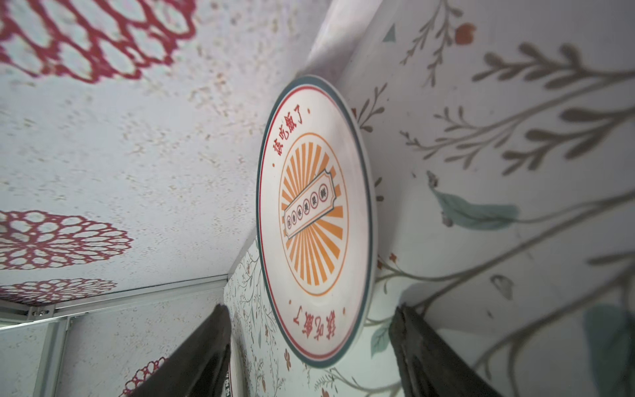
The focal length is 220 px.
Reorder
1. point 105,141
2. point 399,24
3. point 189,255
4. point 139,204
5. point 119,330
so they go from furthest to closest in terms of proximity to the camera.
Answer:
point 119,330 > point 189,255 > point 139,204 > point 105,141 > point 399,24

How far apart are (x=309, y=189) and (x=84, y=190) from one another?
24.9cm

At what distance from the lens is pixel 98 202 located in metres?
0.256

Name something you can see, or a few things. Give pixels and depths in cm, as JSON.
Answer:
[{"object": "sunburst plate", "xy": [316, 220], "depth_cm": 15.7}]

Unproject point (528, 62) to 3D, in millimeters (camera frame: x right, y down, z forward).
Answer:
(60, -34, 62)

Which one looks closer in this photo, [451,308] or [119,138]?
[451,308]

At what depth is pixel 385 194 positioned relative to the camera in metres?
0.107

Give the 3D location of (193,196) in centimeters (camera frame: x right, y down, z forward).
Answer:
(-15.9, 0.4, 29.1)

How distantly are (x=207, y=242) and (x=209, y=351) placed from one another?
409mm

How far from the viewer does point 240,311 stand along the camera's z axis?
1.414 feet

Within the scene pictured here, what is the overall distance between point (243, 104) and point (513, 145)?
0.183 metres

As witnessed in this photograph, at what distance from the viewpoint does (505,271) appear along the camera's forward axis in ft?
0.218

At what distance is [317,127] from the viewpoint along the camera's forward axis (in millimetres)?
149

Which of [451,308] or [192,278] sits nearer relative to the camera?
[451,308]

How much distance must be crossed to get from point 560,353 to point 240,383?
1.551 ft

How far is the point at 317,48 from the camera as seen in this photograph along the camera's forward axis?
0.528 ft

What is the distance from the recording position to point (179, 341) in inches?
24.41

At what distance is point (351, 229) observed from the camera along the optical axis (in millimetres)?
121
